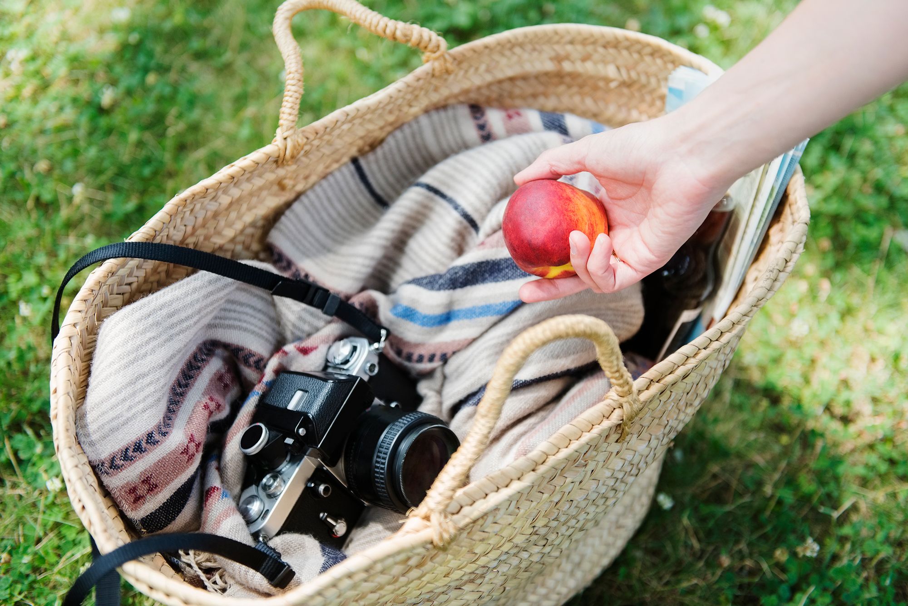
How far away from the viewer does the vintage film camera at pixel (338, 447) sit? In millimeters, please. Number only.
582
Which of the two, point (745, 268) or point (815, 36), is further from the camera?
point (745, 268)
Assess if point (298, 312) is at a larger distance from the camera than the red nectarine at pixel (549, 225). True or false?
True
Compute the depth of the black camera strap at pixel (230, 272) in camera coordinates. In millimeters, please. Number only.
608
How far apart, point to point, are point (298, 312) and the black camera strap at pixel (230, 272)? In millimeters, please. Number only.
71
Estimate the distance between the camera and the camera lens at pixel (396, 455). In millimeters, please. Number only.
546
